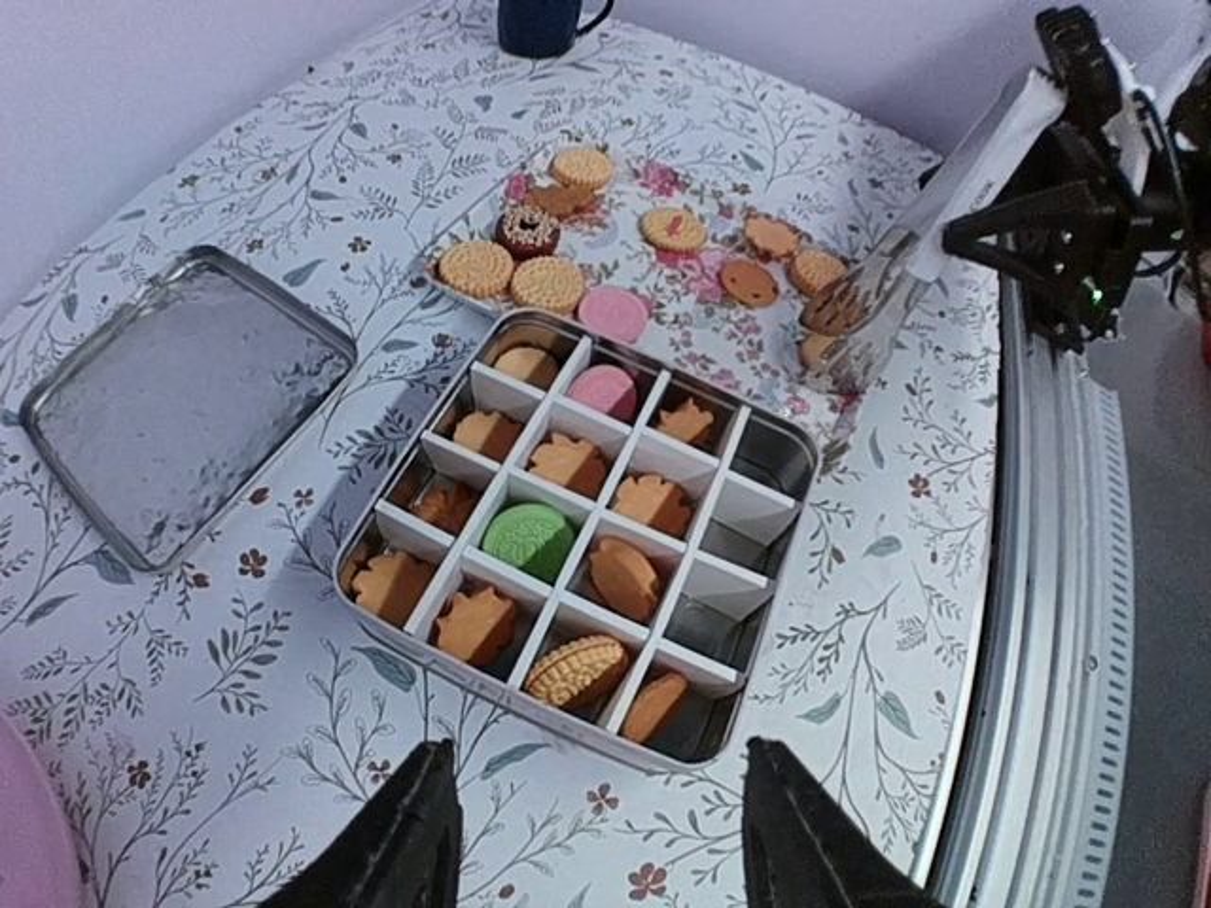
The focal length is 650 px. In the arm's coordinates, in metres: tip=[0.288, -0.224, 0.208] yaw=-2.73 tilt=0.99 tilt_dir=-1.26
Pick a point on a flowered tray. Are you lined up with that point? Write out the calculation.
Flowered tray: at (742, 349)
Going straight down, the gripper lands at: (535, 785)
Error right in the picture ≈ 0.123 m
Error up in the picture ≈ 0.260 m
Picture right, in the arm's axes = (cos(yaw), sin(yaw)) = (cos(-2.73), sin(-2.73)) = (-0.916, -0.400)
Picture up, in the arm's axes = (-sin(yaw), cos(yaw)) = (0.400, -0.916)
Move = error right × picture right + error up × picture up = 0.123 × (-0.916, -0.400) + 0.260 × (0.400, -0.916) = (-0.009, -0.287) m
Goal = tip + move = (0.288, -0.224) + (-0.009, -0.287) = (0.279, -0.511) m
Length of the move = √((-0.009)² + (-0.287)²) = 0.287 m
Lined up (within 0.02 m)? 0.287 ≥ 0.02, so no
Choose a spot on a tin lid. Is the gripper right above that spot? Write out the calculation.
Tin lid: at (171, 407)
Going straight down, the gripper lands at: (535, 785)
Error right in the picture ≈ -0.233 m
Error up in the picture ≈ 0.187 m
Picture right, in the arm's axes = (cos(yaw), sin(yaw)) = (cos(-2.73), sin(-2.73)) = (-0.916, -0.400)
Picture up, in the arm's axes = (-sin(yaw), cos(yaw)) = (0.400, -0.916)
Move = error right × picture right + error up × picture up = -0.233 × (-0.916, -0.400) + 0.187 × (0.400, -0.916) = (0.288, -0.078) m
Goal = tip + move = (0.288, -0.224) + (0.288, -0.078) = (0.576, -0.302) m
Length of the move = √(0.288² + (-0.078)²) = 0.298 m
Lined up (within 0.02 m)? 0.298 ≥ 0.02, so no
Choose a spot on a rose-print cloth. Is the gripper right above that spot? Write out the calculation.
Rose-print cloth: at (212, 714)
Going straight down, the gripper lands at: (535, 785)
Error right in the picture ≈ -0.160 m
Error up in the picture ≈ 0.016 m
Picture right, in the arm's axes = (cos(yaw), sin(yaw)) = (cos(-2.73), sin(-2.73)) = (-0.916, -0.400)
Picture up, in the arm's axes = (-sin(yaw), cos(yaw)) = (0.400, -0.916)
Move = error right × picture right + error up × picture up = -0.160 × (-0.916, -0.400) + 0.016 × (0.400, -0.916) = (0.153, 0.049) m
Goal = tip + move = (0.288, -0.224) + (0.153, 0.049) = (0.441, -0.175) m
Length of the move = √(0.153² + 0.049²) = 0.161 m
Lined up (within 0.02 m)? 0.161 ≥ 0.02, so no
